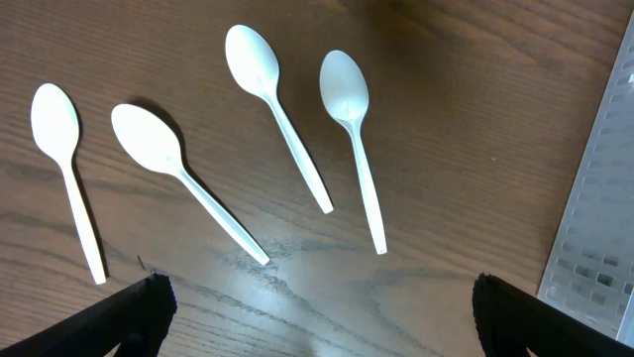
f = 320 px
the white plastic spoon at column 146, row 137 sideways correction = Left: 13.8 centimeters
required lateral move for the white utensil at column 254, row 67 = Left
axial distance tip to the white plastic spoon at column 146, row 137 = 17.3 centimeters
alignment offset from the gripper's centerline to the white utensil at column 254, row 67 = Left: 5.2 centimeters, up: 3.9 centimeters
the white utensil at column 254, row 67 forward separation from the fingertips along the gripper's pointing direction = 19.8 centimeters
